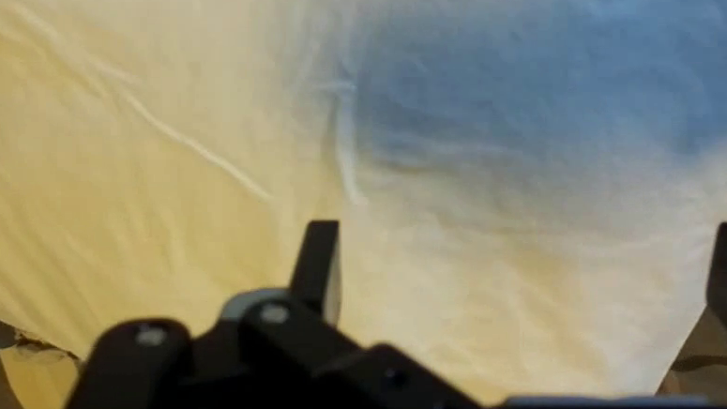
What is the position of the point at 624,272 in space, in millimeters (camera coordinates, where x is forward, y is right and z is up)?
(217, 83, -22)

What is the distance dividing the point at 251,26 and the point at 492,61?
0.073m

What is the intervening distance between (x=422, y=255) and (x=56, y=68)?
14.1cm

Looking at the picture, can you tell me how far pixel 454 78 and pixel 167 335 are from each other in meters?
0.119

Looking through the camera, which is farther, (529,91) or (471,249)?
(471,249)

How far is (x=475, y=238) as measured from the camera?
21.9 cm

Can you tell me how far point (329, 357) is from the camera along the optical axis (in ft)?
0.328

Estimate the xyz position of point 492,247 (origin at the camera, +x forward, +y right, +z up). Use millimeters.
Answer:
(220, 41, -14)

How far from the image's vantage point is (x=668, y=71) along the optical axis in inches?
7.42

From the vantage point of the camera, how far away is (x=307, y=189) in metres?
0.223

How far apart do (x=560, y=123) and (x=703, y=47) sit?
0.142ft

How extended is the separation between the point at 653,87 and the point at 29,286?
26.3cm

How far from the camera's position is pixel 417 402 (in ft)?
0.288

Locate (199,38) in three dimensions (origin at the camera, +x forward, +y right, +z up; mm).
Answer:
(215, -51, 52)

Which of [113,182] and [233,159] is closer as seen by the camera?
[233,159]

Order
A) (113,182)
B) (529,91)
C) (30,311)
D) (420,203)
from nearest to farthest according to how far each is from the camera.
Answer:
(529,91) → (420,203) → (113,182) → (30,311)

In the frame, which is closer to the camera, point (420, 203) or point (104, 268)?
point (420, 203)

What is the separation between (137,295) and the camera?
0.891 ft

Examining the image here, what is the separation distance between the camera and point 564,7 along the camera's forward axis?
18.5 cm

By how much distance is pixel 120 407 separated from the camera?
0.311ft

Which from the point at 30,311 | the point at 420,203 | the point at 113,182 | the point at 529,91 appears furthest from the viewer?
the point at 30,311

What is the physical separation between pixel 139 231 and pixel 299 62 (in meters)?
0.095

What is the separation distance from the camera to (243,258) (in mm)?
244
